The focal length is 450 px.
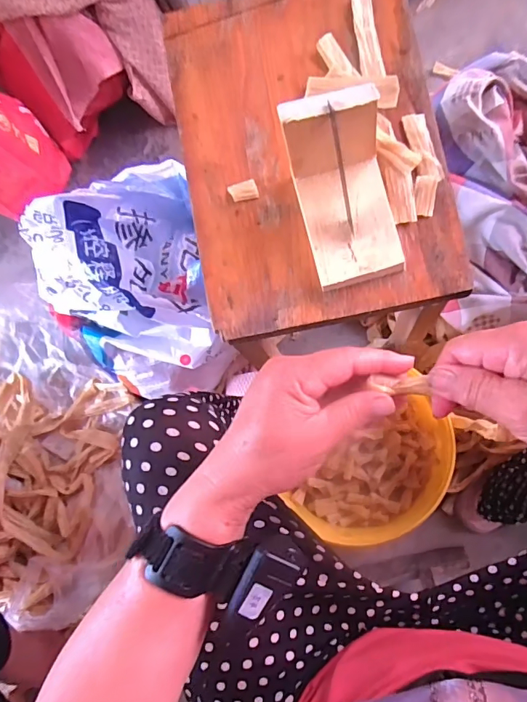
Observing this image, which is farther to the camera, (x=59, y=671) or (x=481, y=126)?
(x=481, y=126)

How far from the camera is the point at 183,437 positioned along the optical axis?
0.36 metres

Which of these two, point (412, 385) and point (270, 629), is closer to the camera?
point (412, 385)

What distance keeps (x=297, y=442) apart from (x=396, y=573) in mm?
551

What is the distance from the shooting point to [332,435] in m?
0.26

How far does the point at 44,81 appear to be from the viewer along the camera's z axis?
2.871ft

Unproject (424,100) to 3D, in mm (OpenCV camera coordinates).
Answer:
(153, -225, 436)

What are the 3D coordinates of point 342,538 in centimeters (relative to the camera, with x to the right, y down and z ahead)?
(10.6, 25.0, 54.9)

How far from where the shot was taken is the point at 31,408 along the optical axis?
0.82 metres

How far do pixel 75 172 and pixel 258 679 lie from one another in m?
0.96

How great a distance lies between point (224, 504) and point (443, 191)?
335mm

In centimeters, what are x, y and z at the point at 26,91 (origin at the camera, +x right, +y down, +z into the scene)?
(-40.6, -44.2, 92.9)

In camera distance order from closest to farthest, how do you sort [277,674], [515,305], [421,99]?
1. [277,674]
2. [421,99]
3. [515,305]

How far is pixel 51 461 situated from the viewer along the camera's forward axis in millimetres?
790

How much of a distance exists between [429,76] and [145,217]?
0.61 m

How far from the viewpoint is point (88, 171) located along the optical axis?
99.2cm

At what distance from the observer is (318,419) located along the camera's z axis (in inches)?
10.10

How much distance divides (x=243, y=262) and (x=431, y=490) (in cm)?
38.9

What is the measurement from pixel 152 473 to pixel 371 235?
27.3 cm

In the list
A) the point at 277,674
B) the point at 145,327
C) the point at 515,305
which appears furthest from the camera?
the point at 145,327

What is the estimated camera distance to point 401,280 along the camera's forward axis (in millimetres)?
402

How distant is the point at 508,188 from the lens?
2.137 feet

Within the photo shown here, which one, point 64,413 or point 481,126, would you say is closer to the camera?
point 481,126
